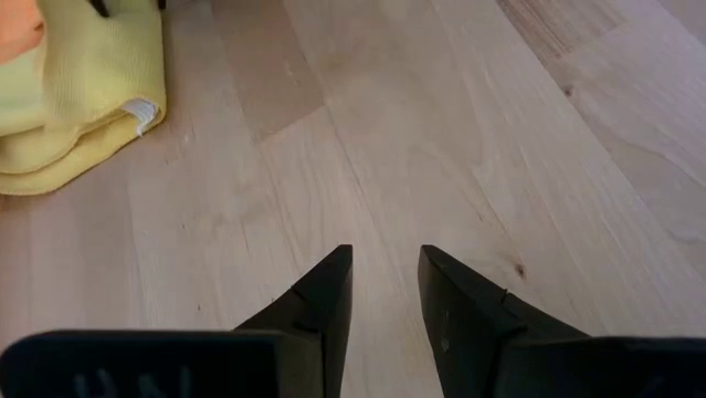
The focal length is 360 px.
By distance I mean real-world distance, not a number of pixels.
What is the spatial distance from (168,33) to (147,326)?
0.658 ft

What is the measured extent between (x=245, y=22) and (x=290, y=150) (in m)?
0.102

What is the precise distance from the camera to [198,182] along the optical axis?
0.210 meters

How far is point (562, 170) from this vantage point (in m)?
0.141

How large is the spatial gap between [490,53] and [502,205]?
0.072 meters

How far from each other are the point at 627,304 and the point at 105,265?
0.270 meters

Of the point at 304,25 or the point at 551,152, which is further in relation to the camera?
the point at 304,25

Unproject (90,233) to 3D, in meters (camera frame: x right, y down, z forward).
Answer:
(-0.173, 0.023, 0.235)

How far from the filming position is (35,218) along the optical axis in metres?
0.260

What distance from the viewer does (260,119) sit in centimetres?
20.5

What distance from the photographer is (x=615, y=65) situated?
144 millimetres

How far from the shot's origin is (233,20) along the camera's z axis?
23.5 centimetres

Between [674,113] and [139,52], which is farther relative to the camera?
[139,52]

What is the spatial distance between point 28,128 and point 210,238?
176 millimetres

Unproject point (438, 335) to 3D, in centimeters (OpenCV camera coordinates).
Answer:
(2.1, 3.3, 8.6)

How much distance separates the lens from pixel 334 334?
7.0cm

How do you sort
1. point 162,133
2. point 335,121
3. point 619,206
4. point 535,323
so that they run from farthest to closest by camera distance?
point 162,133 → point 335,121 → point 619,206 → point 535,323

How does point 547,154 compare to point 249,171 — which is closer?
point 547,154

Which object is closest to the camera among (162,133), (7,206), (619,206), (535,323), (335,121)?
(535,323)

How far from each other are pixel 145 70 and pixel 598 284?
0.274 m

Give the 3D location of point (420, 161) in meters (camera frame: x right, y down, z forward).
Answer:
(0.031, -0.017, 0.164)

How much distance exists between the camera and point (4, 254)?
264mm

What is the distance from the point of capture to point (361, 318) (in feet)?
0.512
